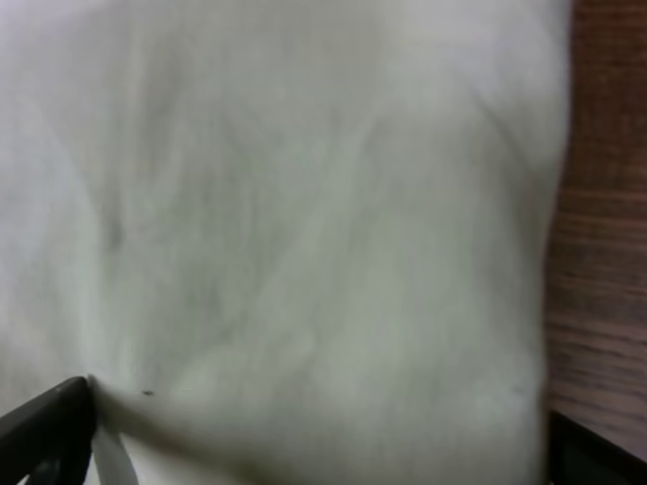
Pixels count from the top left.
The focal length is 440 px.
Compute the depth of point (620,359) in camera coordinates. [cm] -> 9.9
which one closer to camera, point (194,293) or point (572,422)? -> point (572,422)
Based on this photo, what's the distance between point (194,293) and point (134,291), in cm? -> 1.5
